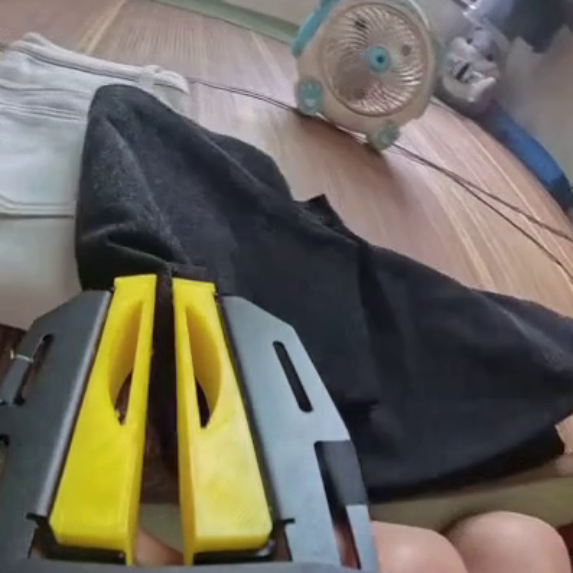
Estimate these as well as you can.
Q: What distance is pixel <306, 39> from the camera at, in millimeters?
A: 794 mm, roughly.
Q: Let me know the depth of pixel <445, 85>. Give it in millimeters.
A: Estimated at 1821 mm.
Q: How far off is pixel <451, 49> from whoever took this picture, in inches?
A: It's roughly 70.9 in from the lens.
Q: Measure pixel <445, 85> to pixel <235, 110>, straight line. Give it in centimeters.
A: Estimated: 152.0 cm.
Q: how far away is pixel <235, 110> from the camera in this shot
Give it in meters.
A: Close to 0.755 m.
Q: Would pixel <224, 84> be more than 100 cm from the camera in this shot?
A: No.
